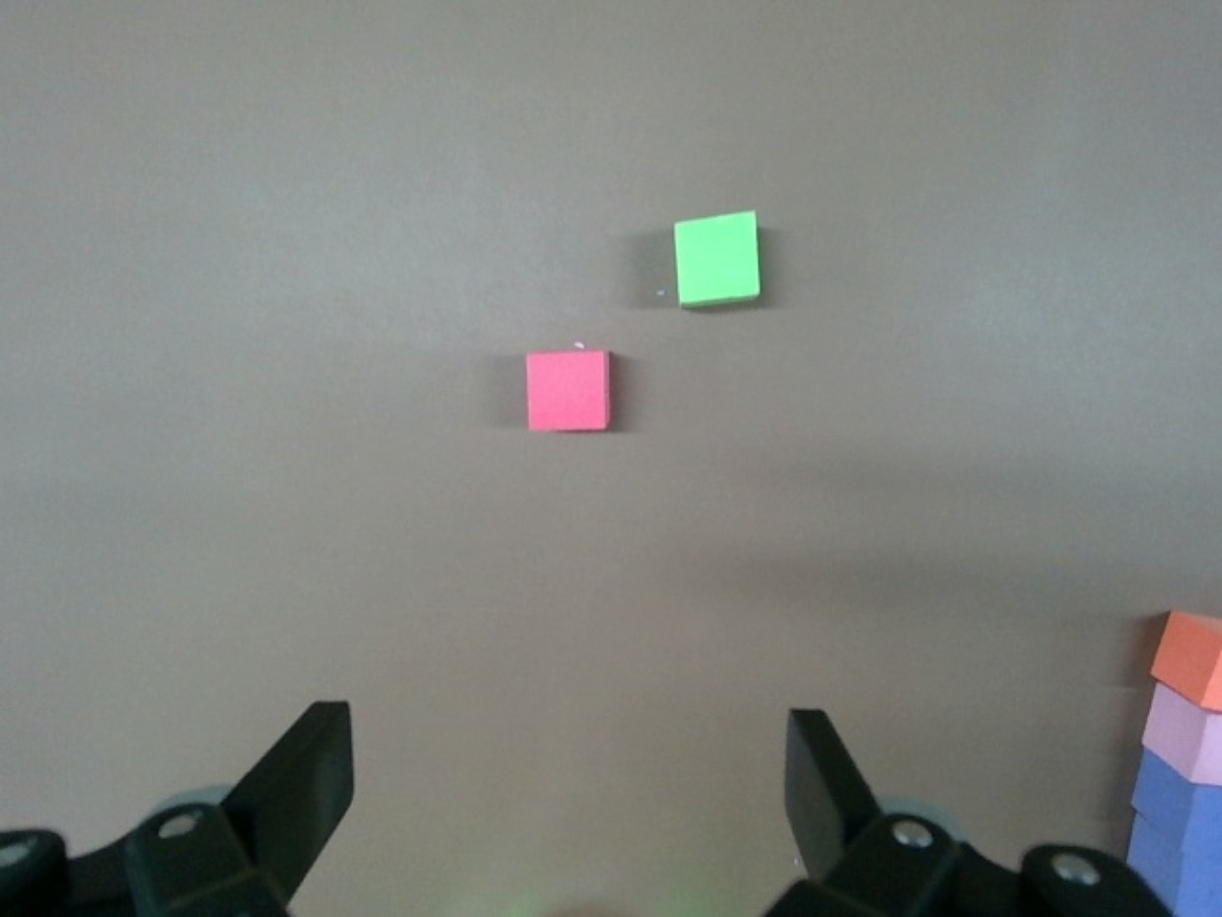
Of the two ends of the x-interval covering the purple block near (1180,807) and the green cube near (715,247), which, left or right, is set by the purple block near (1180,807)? right
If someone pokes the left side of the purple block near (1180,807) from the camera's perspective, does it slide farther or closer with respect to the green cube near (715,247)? farther
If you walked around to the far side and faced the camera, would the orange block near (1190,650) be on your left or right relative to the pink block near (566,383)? left
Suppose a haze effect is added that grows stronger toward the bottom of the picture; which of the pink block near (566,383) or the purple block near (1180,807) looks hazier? the purple block
